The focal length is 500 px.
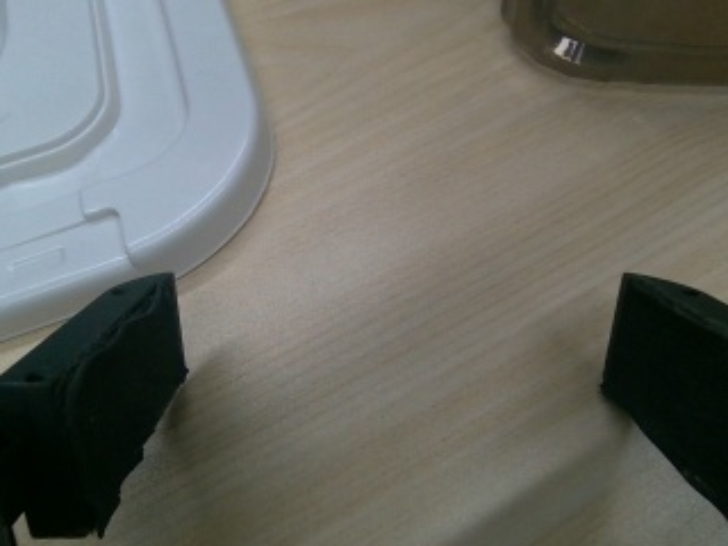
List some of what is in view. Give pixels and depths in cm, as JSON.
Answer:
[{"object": "white lid", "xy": [39, 171], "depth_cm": 11.7}]

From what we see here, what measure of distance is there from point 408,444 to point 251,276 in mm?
51

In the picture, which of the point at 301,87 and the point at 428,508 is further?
the point at 301,87

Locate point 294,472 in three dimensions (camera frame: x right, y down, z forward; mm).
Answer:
(-13, 38, 95)

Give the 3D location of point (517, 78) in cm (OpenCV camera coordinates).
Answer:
(4.4, -5.6, 14.3)

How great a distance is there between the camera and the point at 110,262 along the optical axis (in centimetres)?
10.3

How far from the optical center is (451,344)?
10.7 cm

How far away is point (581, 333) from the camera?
0.108 m

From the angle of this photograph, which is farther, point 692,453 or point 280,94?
point 280,94

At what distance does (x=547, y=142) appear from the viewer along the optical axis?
13.2 centimetres

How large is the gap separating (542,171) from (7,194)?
0.132m

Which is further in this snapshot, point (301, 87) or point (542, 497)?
point (301, 87)

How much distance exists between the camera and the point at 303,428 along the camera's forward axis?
9.9 cm

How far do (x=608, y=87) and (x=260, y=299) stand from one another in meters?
0.113

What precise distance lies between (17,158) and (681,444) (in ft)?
0.480

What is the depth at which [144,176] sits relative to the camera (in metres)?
0.111

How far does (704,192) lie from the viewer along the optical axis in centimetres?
12.5

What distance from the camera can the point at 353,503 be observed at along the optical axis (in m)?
0.093
